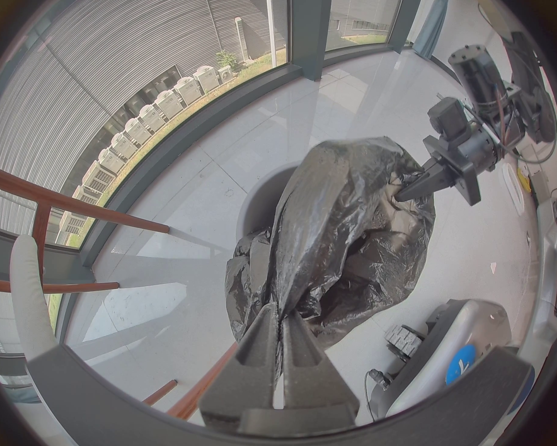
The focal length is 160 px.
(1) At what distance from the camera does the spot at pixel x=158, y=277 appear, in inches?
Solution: 17.0 in.
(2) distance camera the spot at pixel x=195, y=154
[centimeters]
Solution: It's roughly 53.4 cm from the lens.
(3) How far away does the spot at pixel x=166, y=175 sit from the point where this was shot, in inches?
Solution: About 20.4 in.
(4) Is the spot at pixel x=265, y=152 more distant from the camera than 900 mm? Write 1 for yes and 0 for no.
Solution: 0
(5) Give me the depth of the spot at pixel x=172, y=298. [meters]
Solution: Estimated at 0.414 m.
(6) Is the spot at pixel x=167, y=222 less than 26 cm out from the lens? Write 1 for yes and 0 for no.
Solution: 0
